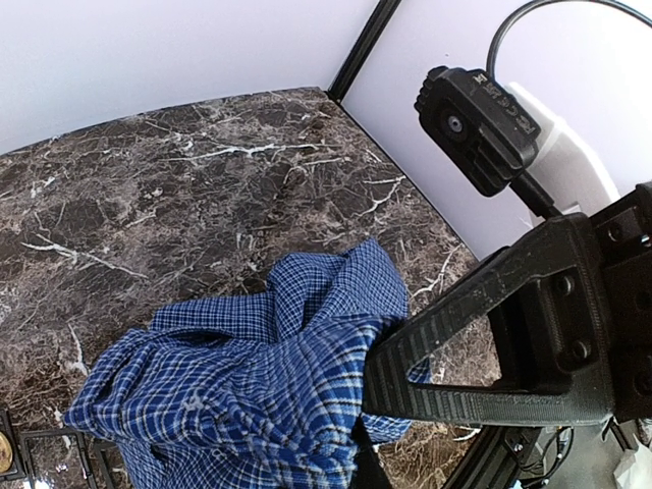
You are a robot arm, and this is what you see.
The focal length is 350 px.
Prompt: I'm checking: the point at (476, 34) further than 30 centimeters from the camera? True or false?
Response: True.

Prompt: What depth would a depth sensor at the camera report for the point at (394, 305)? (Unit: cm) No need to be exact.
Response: 38 centimeters.

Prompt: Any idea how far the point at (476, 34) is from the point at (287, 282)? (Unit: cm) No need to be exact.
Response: 56 centimeters.

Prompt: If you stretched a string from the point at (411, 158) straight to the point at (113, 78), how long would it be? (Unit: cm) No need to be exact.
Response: 58 centimeters.

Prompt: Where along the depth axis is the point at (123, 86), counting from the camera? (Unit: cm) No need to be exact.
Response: 43 centimeters.

